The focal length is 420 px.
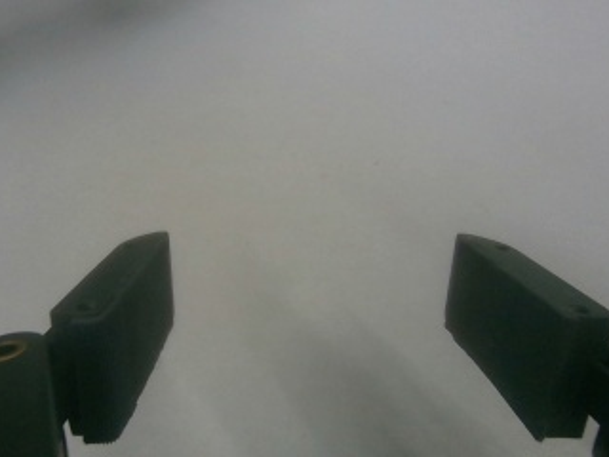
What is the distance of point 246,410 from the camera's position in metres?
0.13

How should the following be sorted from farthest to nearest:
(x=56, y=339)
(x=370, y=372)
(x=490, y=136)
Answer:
(x=490, y=136) → (x=370, y=372) → (x=56, y=339)

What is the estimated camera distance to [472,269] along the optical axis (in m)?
0.09

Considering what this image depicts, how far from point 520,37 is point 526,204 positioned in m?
0.12

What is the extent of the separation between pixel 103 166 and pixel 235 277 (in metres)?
0.10

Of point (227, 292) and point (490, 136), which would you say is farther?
point (490, 136)

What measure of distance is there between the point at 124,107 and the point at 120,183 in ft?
0.20

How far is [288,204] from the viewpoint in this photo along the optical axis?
0.577 ft

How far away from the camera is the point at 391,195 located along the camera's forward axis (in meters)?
0.17

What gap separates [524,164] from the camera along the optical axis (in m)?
0.18

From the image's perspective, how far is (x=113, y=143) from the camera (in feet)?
0.68

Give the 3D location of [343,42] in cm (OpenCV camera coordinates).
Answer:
(2.3, -11.0, 24.7)

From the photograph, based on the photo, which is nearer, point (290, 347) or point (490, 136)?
point (290, 347)

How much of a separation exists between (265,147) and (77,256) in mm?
97

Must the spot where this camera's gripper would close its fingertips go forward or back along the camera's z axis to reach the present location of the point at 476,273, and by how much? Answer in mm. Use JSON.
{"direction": "back", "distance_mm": 23}

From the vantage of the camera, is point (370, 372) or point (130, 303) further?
point (370, 372)

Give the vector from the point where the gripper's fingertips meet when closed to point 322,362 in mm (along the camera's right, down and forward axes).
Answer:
(5, 37, 22)

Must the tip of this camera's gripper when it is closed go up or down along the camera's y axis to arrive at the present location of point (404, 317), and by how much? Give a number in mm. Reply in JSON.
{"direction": "down", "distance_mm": 24}

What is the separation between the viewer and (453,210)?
16.8 centimetres

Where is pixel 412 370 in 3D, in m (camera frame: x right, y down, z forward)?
(0.033, 0.044, 0.132)

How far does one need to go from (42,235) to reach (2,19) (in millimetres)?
253

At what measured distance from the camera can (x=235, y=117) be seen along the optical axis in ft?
0.70

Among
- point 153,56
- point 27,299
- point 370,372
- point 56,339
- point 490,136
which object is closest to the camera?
point 56,339

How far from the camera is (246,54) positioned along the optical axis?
0.25 meters

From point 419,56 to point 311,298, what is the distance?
0.519ft

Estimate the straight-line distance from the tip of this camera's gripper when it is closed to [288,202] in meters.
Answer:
0.07

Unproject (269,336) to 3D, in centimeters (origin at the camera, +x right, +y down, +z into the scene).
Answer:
(-1.2, 3.7, 14.1)
